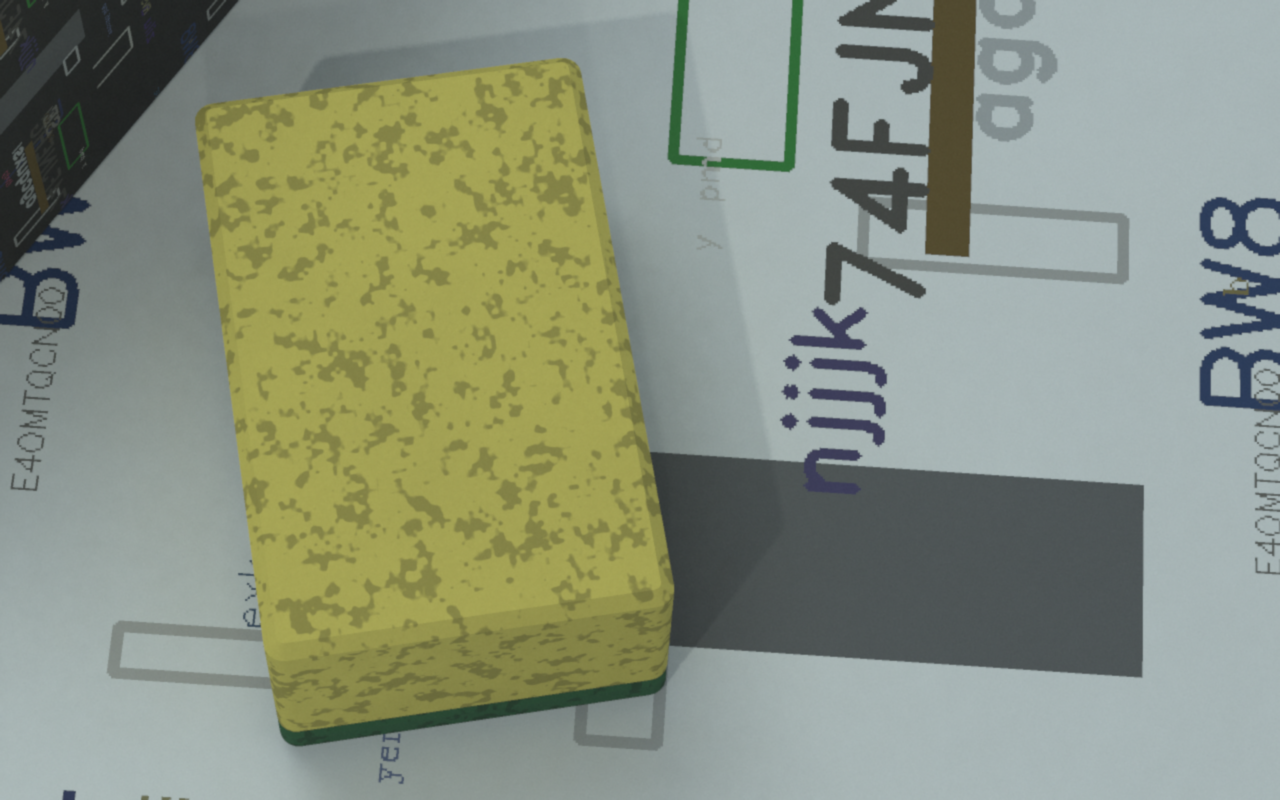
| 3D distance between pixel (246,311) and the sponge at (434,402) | 32 millimeters |
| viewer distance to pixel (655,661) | 563 millimeters |
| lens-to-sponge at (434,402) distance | 552 millimeters |
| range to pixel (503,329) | 557 millimeters |
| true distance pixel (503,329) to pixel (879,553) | 75 millimeters |
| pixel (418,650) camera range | 542 millimeters |
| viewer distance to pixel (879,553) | 588 millimeters |
